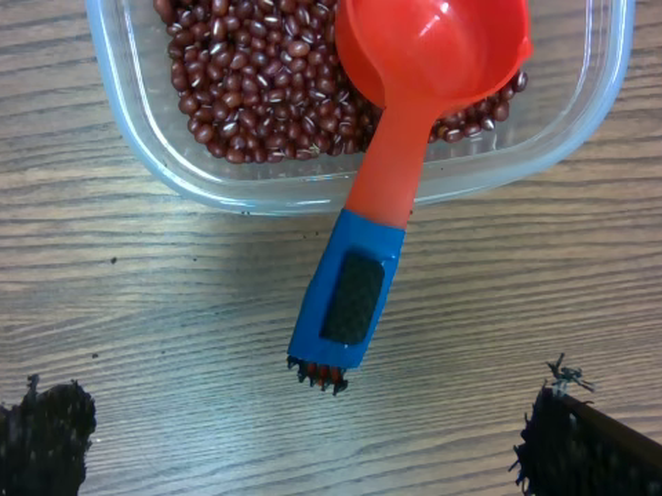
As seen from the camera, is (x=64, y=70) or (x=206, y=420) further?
(x=206, y=420)

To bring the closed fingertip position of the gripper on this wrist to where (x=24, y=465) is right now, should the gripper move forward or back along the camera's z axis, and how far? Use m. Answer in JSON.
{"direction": "back", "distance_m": 0.023}

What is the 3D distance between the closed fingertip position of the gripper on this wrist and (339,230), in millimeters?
56

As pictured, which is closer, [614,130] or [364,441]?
[614,130]

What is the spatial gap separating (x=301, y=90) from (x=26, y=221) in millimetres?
141

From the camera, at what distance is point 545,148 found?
0.15 metres

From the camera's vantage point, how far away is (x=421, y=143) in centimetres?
13.8

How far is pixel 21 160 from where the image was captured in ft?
0.64

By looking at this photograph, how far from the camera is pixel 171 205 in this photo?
0.678 feet

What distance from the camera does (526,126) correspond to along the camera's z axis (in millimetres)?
218

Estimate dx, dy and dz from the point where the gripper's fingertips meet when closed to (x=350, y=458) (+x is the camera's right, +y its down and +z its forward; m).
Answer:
(0.015, 0.083, 0.156)

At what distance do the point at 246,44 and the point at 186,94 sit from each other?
0.093 feet

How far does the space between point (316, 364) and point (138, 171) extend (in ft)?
0.42

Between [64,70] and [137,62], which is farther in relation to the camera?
[64,70]

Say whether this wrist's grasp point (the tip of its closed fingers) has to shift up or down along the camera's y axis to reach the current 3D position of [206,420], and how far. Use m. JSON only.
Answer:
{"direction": "down", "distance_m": 0.057}

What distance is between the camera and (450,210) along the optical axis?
0.732ft

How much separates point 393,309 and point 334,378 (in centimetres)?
10.4

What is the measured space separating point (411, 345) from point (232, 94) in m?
0.15

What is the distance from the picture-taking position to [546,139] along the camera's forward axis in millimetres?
147

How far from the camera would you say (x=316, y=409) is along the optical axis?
0.24 metres

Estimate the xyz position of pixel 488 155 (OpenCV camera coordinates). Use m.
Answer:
(0.051, -0.030, 0.148)

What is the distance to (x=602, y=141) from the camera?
0.734 feet

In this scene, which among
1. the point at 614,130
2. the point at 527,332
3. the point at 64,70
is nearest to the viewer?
the point at 64,70

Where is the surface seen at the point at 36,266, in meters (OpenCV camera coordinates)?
(-0.139, 0.009, 0.206)

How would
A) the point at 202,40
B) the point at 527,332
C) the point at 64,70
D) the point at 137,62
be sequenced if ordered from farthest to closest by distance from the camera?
1. the point at 527,332
2. the point at 64,70
3. the point at 202,40
4. the point at 137,62

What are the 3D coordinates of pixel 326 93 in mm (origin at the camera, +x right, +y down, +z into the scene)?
(-2, -60, 172)
